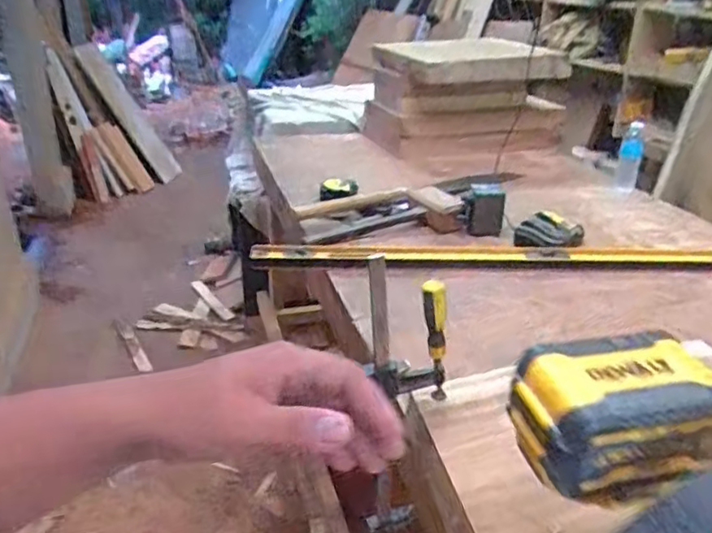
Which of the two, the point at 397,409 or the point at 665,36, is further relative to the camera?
the point at 665,36

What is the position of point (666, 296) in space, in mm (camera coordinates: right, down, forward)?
(564, 54, 1115)

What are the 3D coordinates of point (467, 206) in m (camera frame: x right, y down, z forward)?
(0.241, -0.129, 1.326)

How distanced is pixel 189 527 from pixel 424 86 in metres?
1.374

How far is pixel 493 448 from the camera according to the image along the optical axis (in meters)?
0.679

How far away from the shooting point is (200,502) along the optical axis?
1.714 metres

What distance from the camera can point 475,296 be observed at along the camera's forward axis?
1143 mm

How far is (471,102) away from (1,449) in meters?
1.680

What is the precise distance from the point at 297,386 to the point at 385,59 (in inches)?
66.42

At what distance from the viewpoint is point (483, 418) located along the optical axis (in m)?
0.717

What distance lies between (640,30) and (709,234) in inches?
58.84

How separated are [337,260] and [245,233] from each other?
1.675m

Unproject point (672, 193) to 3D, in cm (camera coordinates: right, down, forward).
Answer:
(127.4, -29.3, 247.1)

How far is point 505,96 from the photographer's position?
180.3 cm

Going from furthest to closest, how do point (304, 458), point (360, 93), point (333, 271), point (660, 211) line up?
point (360, 93), point (304, 458), point (660, 211), point (333, 271)

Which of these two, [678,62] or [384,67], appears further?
[678,62]

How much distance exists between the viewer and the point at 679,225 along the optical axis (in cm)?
146.2

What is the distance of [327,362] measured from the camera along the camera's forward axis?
1.146 ft

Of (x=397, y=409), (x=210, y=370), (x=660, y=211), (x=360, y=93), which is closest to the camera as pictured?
(x=210, y=370)

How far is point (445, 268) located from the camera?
4.001 feet

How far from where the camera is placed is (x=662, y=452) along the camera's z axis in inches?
15.73

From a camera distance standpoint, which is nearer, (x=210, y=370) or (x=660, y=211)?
(x=210, y=370)

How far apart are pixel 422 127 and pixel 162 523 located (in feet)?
4.467
